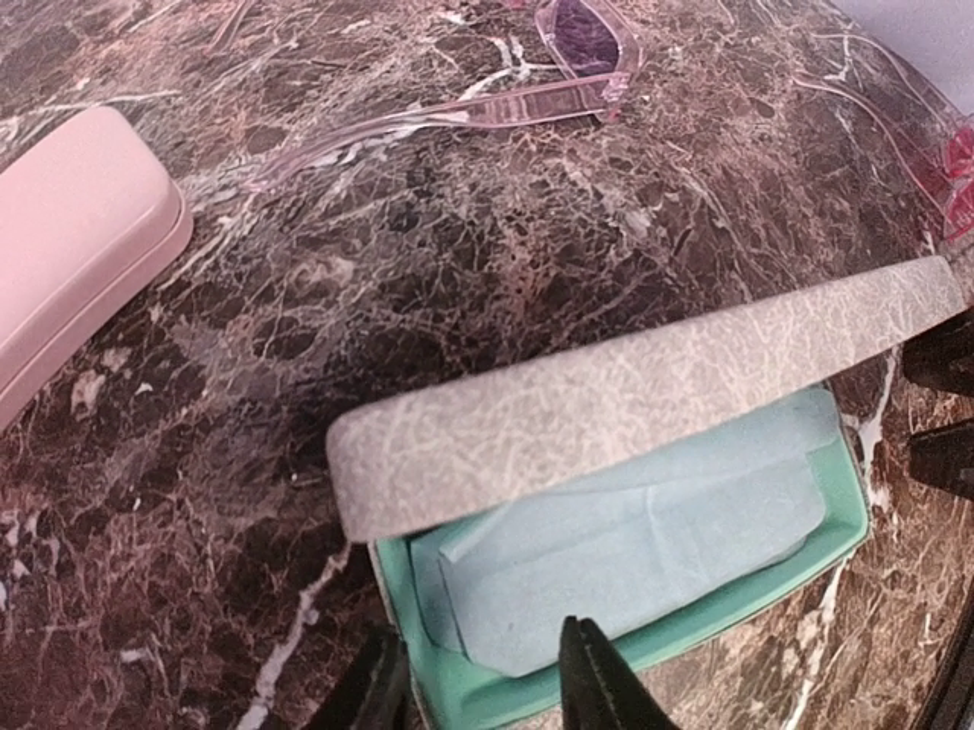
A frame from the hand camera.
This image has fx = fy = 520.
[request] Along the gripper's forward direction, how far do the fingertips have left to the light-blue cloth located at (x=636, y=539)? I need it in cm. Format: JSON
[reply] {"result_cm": 4.8}
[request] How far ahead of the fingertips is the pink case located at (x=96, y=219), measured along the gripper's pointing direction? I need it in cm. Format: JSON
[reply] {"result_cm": 6.7}
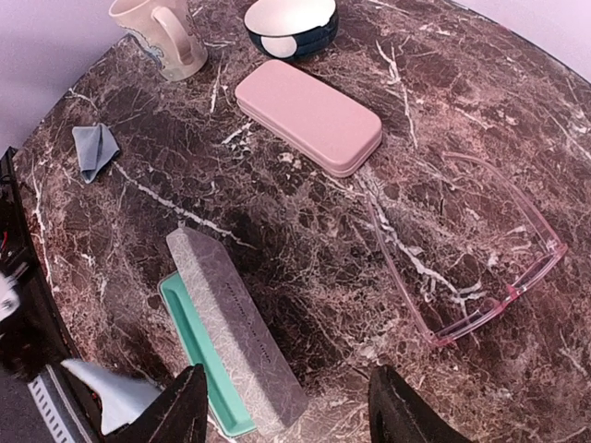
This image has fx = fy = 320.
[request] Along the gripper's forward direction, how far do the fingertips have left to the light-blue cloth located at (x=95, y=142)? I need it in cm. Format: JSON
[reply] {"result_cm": 33.2}
